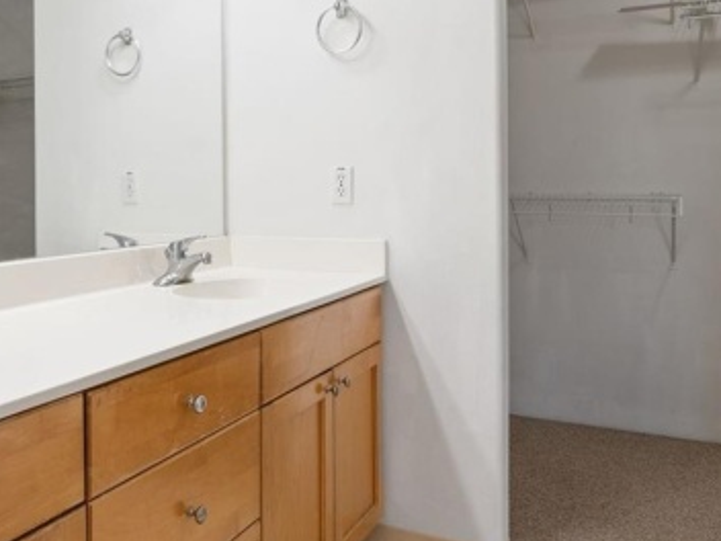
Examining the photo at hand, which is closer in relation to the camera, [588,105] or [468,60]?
[468,60]

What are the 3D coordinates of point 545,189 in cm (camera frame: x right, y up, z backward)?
(81, 39, -356)

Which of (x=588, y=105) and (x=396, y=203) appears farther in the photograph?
(x=588, y=105)

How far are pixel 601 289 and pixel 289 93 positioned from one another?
6.12ft

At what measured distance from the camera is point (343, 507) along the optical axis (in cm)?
202

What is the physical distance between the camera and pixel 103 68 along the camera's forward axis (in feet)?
6.32

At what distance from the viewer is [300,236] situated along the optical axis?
91.5 inches

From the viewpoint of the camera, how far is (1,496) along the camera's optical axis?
0.90 metres

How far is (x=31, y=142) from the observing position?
1.66m

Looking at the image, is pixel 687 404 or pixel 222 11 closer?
pixel 222 11

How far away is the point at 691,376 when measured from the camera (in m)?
3.44

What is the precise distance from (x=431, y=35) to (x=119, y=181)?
976 millimetres

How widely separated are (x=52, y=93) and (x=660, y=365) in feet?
9.10

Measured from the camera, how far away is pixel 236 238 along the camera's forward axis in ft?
7.77

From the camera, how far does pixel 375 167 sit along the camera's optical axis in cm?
222

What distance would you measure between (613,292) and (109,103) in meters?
2.41

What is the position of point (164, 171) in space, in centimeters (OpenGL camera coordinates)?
(-59, 30, -214)

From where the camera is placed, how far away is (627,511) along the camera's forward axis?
2.70 metres

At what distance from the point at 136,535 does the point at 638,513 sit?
6.43ft

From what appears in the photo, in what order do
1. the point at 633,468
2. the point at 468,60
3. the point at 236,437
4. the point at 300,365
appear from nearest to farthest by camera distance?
the point at 236,437
the point at 300,365
the point at 468,60
the point at 633,468

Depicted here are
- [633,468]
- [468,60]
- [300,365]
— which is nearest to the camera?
[300,365]

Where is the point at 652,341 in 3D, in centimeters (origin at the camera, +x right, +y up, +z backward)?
(120, -27, -347)

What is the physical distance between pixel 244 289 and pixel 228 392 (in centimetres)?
69
